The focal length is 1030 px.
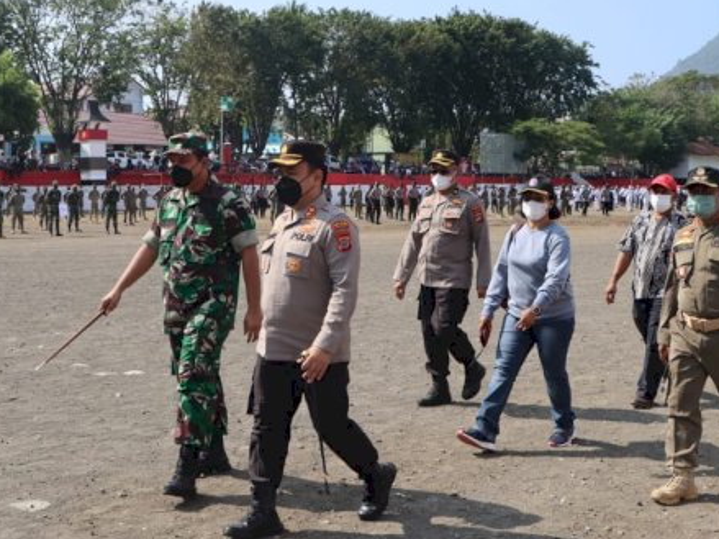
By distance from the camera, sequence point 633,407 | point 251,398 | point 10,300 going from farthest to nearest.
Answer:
1. point 10,300
2. point 633,407
3. point 251,398

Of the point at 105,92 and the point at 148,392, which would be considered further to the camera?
the point at 105,92

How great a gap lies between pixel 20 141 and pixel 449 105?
2447 centimetres

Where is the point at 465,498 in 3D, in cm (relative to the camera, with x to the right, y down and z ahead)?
(55, 119, 543)

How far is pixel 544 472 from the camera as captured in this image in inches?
234

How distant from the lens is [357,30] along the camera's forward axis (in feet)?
179

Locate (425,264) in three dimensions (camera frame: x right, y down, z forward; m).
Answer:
(0.48, -0.04, 7.65)

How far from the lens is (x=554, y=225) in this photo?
6.47 m

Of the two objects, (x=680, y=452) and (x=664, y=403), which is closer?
(x=680, y=452)

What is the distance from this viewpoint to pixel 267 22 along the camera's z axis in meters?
52.1

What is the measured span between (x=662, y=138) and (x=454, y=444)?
2841 inches

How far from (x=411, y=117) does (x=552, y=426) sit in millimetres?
53463

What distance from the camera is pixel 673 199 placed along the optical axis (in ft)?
25.4

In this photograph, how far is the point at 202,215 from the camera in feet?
17.6

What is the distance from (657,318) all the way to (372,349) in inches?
126

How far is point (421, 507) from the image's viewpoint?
5291 mm

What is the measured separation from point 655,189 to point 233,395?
3.51 meters

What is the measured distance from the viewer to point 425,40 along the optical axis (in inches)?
2260

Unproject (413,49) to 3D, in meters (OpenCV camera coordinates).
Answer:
(3.01, -12.24, 57.03)

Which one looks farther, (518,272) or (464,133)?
(464,133)

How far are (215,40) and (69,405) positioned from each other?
4545cm

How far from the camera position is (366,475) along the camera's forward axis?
5022 mm

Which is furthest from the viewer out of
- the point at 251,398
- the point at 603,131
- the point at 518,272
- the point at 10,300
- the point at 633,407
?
the point at 603,131
